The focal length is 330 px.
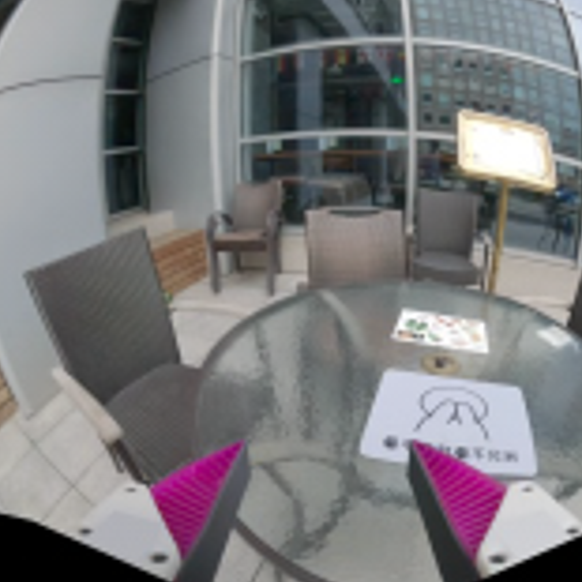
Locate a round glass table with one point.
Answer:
(279, 407)

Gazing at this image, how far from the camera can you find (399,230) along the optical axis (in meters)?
1.586

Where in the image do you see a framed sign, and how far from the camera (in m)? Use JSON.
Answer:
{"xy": [505, 152], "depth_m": 1.022}

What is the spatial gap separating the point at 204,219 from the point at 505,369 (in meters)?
3.298

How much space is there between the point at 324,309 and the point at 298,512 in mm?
561

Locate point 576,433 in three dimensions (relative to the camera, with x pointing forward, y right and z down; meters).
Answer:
(0.334, 0.456, 0.222)

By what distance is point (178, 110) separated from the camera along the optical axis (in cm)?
307.9

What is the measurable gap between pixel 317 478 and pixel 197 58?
3.847 m

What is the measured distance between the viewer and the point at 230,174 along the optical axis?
3342mm

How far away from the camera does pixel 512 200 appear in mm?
2542

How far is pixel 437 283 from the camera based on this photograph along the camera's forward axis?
3.125ft

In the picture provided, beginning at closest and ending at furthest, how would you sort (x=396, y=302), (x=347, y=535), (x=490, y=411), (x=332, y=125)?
1. (x=347, y=535)
2. (x=490, y=411)
3. (x=396, y=302)
4. (x=332, y=125)

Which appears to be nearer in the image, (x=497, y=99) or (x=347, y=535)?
(x=347, y=535)

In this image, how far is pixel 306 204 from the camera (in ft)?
11.659

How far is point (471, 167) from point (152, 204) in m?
3.554

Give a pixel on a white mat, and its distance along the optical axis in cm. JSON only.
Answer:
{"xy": [467, 418], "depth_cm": 42.9}

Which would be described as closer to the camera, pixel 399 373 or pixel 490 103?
pixel 399 373

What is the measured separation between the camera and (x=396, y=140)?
2830mm

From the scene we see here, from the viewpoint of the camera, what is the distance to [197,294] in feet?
10.123

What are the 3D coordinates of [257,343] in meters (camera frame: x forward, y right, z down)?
(0.697, -0.074, 0.111)
